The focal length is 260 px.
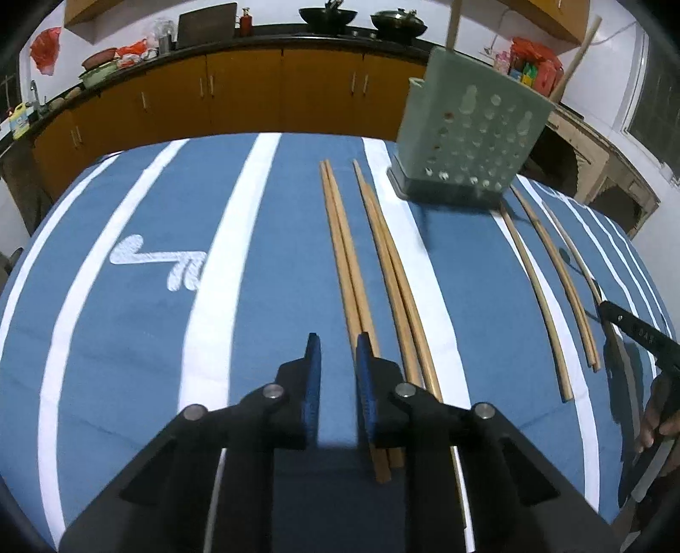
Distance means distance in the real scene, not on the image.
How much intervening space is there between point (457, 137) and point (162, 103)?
1.530m

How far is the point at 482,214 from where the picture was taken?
0.797 ft

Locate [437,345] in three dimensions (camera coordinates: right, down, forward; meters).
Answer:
(0.059, 0.041, 0.147)

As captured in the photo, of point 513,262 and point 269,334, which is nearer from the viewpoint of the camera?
point 269,334

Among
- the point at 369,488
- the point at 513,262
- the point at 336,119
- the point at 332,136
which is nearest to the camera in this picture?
the point at 369,488

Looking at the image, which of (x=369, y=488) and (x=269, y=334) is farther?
(x=269, y=334)

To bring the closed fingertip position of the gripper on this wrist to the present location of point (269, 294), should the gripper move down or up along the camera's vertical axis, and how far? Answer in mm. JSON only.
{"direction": "up", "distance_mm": 25}

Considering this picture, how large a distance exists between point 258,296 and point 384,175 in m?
0.185

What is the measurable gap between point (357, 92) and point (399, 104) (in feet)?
0.747

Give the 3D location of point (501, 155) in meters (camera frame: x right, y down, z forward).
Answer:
(0.155, -0.116, 0.194)

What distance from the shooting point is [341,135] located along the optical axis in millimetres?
306

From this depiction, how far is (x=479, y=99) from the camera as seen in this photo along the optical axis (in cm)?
14.7

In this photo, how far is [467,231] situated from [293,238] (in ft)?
0.512

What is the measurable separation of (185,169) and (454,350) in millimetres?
304

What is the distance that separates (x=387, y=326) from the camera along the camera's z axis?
151mm

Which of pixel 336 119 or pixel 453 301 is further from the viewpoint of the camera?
pixel 336 119

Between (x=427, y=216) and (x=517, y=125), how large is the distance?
0.128 meters

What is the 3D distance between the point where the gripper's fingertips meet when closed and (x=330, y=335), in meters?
0.014

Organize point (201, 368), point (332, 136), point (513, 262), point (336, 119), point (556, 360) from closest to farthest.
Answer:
point (201, 368) → point (556, 360) → point (513, 262) → point (332, 136) → point (336, 119)

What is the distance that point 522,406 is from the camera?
12.2 centimetres

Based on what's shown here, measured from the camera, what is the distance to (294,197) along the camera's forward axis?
216 mm

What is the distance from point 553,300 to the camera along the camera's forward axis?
18.1 cm

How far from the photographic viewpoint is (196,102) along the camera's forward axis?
98.0cm

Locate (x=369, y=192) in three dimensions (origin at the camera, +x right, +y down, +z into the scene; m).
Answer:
(0.028, -0.077, 0.228)

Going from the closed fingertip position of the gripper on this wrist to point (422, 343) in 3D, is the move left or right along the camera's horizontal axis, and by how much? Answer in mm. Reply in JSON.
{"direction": "right", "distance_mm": 49}

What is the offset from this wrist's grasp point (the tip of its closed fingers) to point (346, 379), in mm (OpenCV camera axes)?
(4, 18, -2)

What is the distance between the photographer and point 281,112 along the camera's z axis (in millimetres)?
1119
